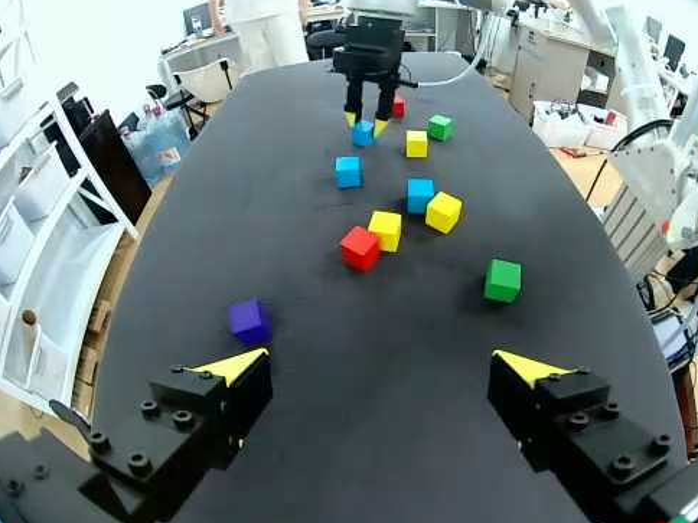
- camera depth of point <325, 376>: 26 centimeters
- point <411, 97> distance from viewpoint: 56 centimeters
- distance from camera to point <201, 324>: 30 centimeters
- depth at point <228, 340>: 29 centimeters
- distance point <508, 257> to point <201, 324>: 35 centimeters
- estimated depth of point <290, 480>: 20 centimeters
